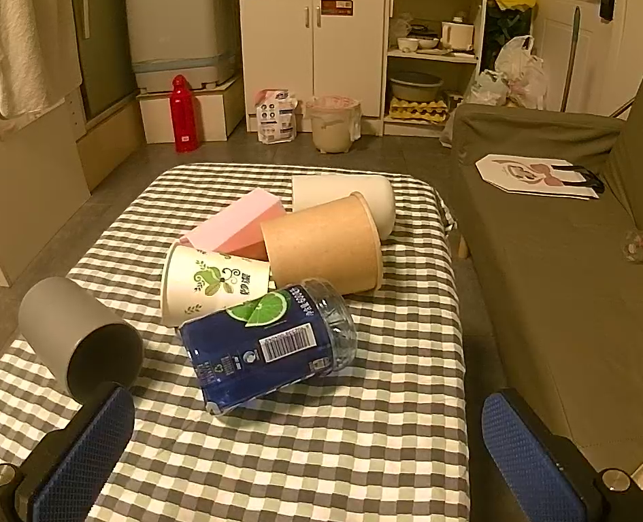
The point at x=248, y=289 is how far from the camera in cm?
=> 31.2 centimeters
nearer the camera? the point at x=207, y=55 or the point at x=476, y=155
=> the point at x=476, y=155
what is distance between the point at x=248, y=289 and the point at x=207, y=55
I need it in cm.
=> 184.4 centimeters
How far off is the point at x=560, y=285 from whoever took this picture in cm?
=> 69.3 centimeters
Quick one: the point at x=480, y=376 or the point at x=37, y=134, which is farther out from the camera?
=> the point at x=37, y=134
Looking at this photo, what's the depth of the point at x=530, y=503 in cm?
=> 7.5 centimeters
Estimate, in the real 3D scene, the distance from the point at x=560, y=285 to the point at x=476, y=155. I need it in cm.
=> 56.5 centimeters
